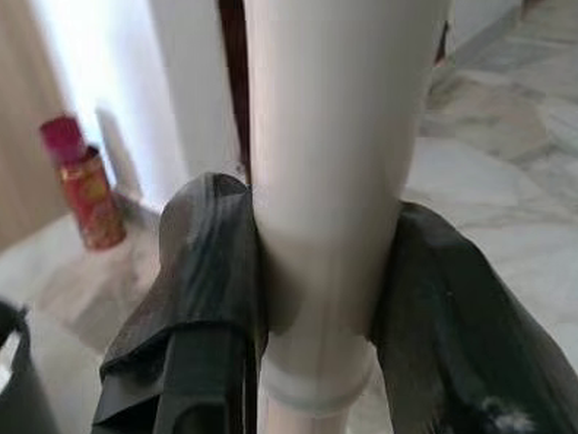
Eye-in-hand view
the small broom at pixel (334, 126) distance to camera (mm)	67
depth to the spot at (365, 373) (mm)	110
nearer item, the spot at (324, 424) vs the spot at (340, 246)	spot at (340, 246)
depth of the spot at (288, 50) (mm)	63
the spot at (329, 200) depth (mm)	74
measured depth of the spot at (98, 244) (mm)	1360
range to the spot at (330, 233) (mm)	78
